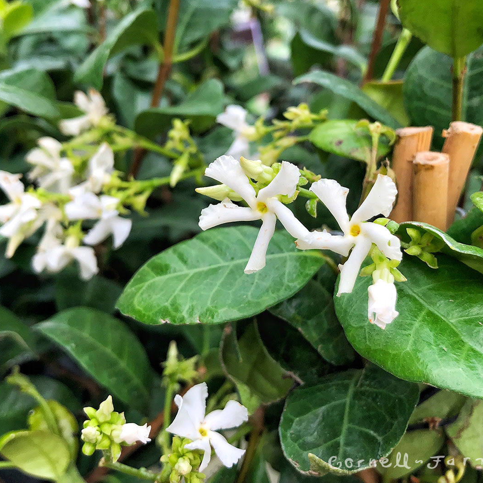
From the camera, how far is the green stem at (x=458, y=88), in mm? 205 millimeters
Tell me how wide the cut bamboo cane at (x=459, y=159) is. In mm, please. 10 millimeters
Need depth of the cut bamboo cane at (x=459, y=159) from the camera. In mm, please. 192 millimeters
How wide is the green stem at (x=458, y=88) where the fingers would close on it, in mm? 4 millimeters
